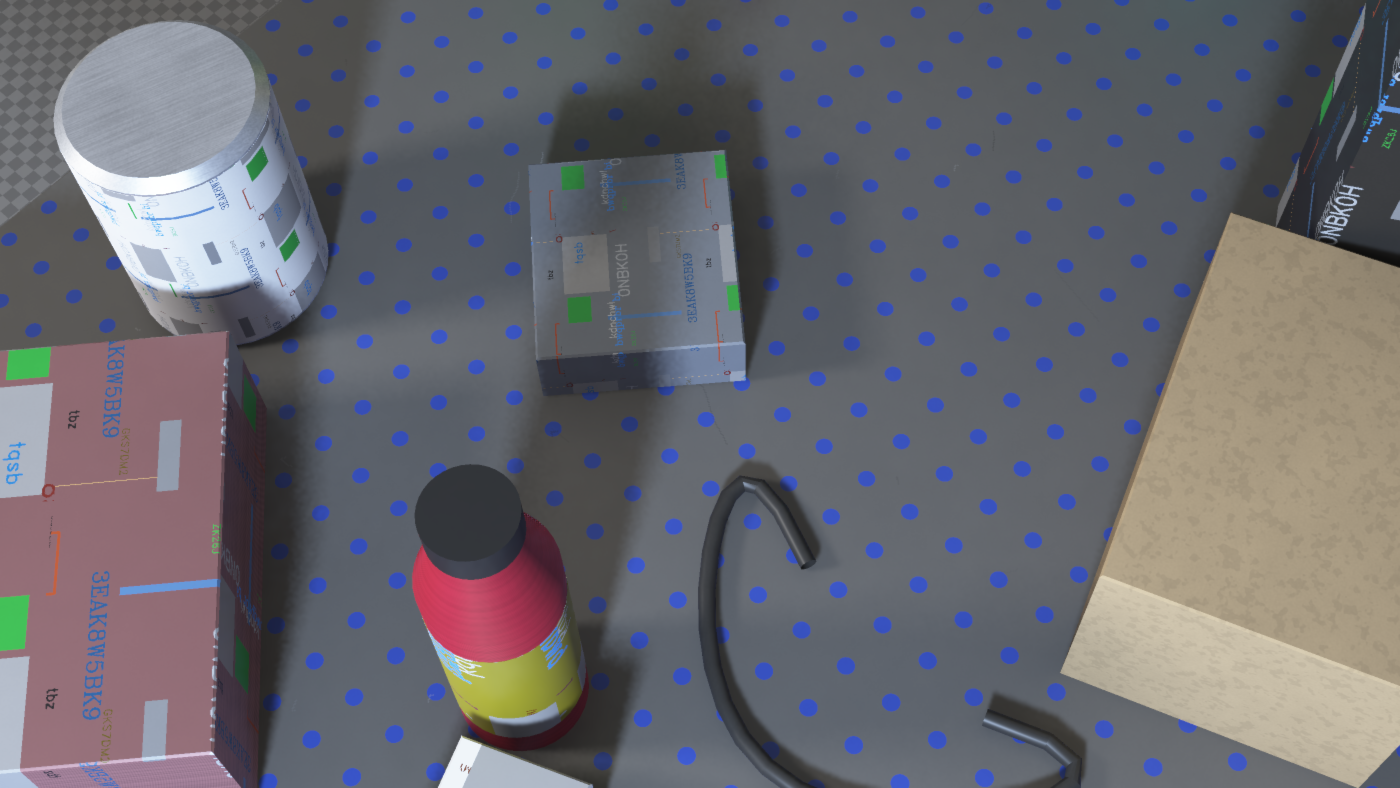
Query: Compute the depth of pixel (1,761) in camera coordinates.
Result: 0.592 meters
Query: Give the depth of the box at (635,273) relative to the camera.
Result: 0.706 meters
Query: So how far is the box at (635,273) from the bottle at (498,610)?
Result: 0.191 meters
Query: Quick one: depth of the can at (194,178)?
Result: 0.636 meters
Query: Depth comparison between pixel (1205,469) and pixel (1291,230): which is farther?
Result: pixel (1291,230)
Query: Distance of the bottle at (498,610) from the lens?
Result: 0.552 meters
